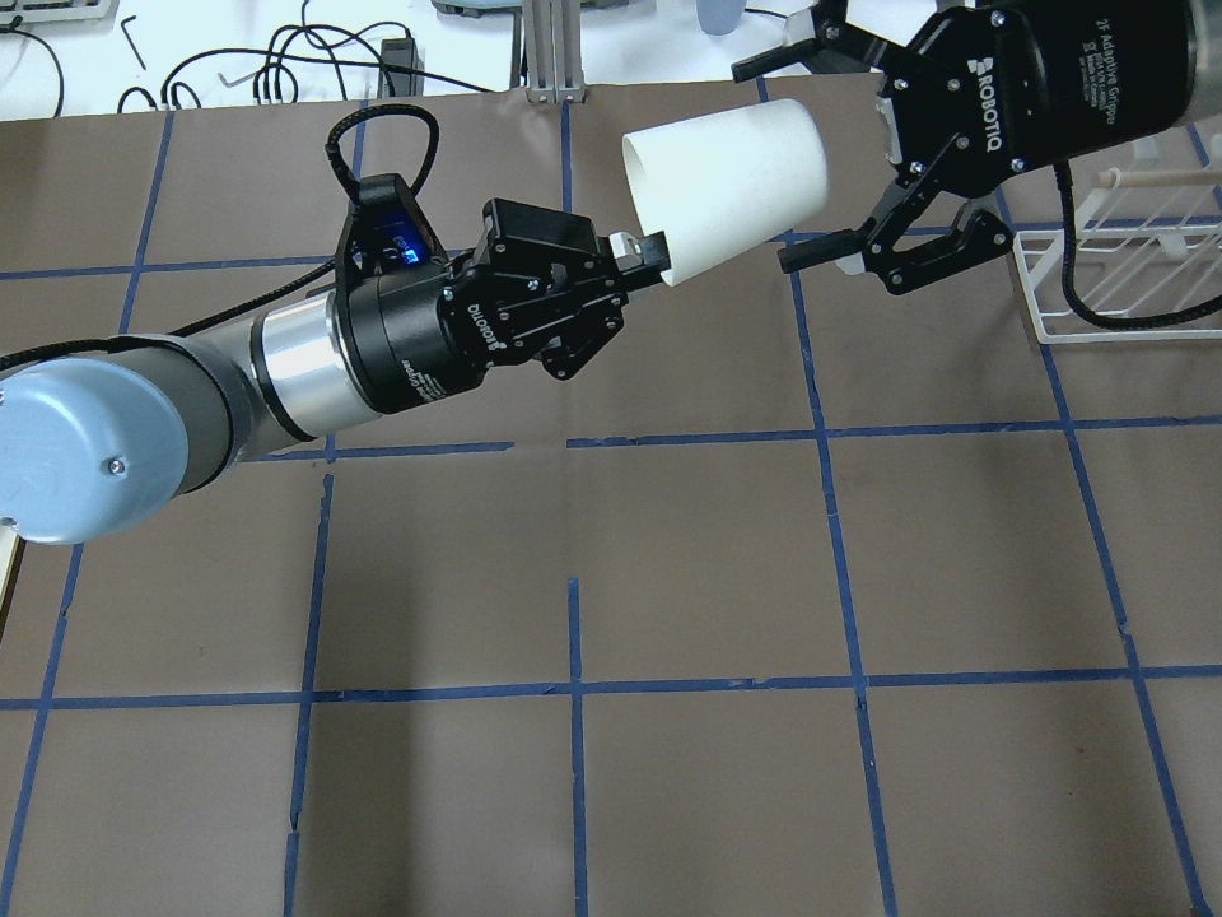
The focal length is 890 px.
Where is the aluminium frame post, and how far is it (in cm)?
(554, 28), 97.2 cm
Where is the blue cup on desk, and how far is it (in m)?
(717, 17), 1.178 m
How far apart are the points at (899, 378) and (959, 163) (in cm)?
52.8
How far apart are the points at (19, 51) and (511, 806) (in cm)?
126.3
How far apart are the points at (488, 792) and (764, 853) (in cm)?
23.1
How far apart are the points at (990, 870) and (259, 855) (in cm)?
59.7
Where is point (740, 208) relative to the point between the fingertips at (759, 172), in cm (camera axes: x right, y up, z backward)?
-1.3, -2.3, 1.9
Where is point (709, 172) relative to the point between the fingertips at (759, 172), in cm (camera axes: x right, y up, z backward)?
-2.9, -0.8, 2.6
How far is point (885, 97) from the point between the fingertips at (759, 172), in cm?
6.3
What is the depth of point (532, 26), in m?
0.969
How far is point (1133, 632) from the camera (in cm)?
77.9
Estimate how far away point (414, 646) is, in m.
0.807
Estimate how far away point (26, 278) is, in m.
1.004
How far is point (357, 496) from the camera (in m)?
0.871
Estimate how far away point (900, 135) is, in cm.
40.6
